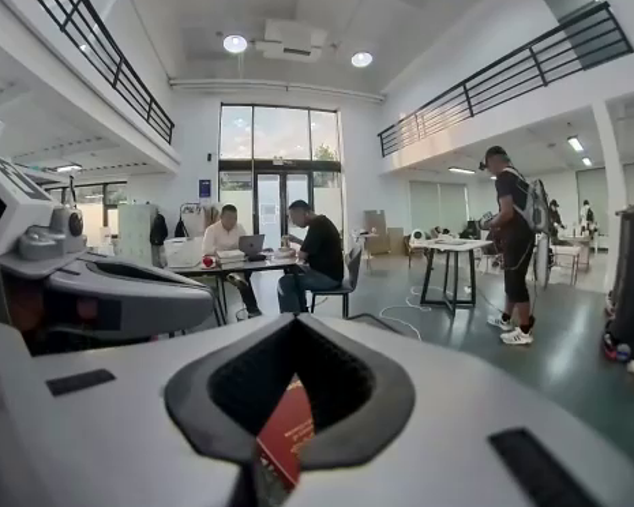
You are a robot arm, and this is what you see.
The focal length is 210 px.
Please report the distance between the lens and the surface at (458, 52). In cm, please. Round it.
254 cm

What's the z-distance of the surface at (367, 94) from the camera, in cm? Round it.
501 cm

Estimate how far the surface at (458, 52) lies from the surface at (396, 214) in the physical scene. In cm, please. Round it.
459 cm

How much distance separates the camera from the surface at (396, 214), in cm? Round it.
617 cm

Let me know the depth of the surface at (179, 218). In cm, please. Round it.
434 cm

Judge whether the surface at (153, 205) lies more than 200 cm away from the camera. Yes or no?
Yes

